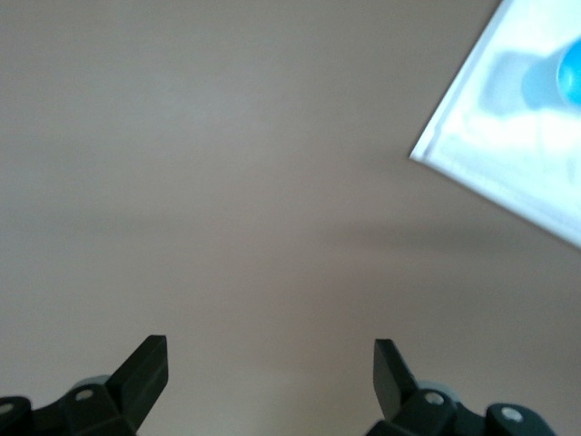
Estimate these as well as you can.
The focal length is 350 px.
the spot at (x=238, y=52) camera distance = 38 cm
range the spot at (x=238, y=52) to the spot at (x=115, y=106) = 15 cm
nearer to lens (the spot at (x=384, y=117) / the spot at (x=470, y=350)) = the spot at (x=384, y=117)
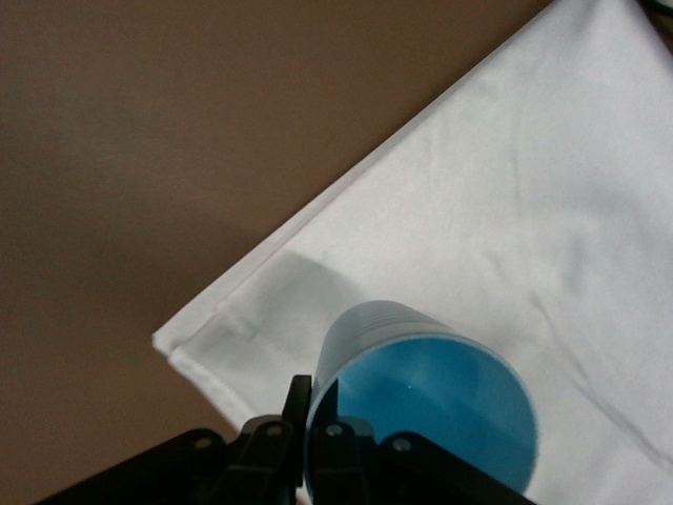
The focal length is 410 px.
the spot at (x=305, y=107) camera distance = 26 cm
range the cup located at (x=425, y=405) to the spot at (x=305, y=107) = 19 cm
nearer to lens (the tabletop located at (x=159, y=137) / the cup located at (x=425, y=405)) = the cup
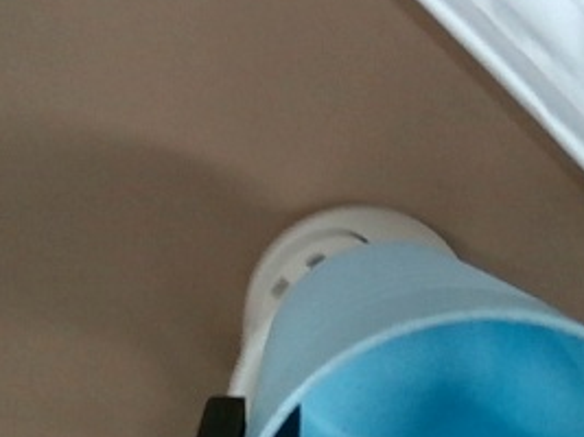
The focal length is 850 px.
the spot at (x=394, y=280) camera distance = 16 cm
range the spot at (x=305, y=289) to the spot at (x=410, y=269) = 3 cm
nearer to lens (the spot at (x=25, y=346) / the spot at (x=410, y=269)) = the spot at (x=410, y=269)
